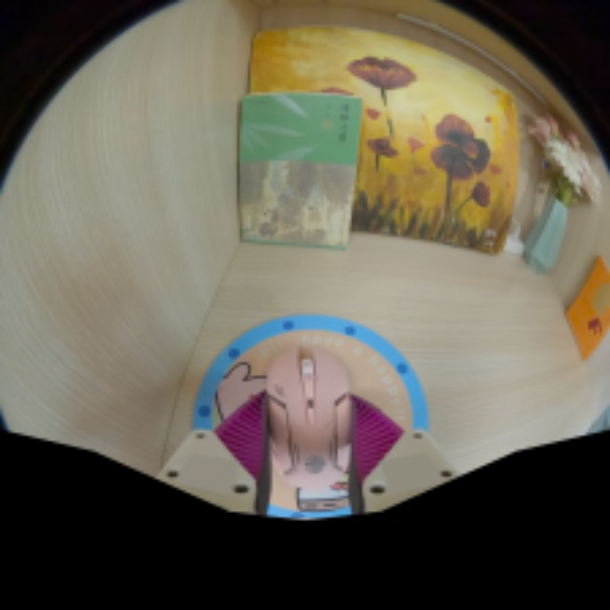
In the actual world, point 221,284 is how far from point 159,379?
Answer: Roughly 16.3 cm.
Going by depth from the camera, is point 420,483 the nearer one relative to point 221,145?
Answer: Yes
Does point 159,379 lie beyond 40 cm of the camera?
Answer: No
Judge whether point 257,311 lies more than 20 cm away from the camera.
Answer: Yes
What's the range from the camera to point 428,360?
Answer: 22.6 cm from the camera.
